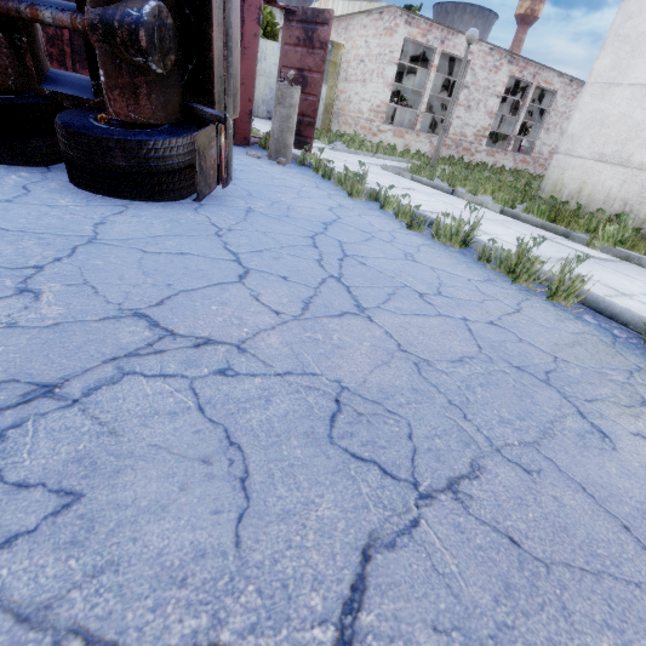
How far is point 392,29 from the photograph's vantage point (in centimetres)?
1496

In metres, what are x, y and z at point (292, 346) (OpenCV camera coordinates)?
(-0.16, 0.12, 2.02)

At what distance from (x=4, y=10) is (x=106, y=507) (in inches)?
184

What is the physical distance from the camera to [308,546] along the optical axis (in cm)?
111

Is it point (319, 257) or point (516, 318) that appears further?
point (319, 257)

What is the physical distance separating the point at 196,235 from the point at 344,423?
2.30m

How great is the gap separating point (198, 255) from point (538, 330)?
2565mm

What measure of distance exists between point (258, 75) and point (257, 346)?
82.5 feet

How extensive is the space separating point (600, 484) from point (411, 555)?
95cm

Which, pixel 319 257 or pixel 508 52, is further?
pixel 508 52

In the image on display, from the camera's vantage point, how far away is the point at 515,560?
1.19m

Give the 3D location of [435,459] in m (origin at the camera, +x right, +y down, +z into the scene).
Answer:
(0.44, 0.53, 1.50)

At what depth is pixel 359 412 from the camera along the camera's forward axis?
166 centimetres

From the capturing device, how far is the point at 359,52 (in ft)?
55.0

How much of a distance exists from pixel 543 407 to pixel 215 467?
1.63 metres

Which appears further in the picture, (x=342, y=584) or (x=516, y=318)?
(x=516, y=318)

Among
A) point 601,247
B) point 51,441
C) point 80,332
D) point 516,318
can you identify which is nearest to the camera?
point 51,441

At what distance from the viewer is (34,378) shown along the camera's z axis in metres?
1.48

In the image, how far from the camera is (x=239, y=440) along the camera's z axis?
4.61ft

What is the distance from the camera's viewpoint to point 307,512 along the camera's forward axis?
1.21 metres

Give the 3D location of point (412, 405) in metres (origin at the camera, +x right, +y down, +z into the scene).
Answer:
(0.41, 0.38, 1.78)

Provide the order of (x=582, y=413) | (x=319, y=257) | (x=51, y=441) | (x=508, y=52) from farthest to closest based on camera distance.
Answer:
(x=508, y=52) > (x=319, y=257) > (x=582, y=413) > (x=51, y=441)

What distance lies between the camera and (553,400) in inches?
80.3
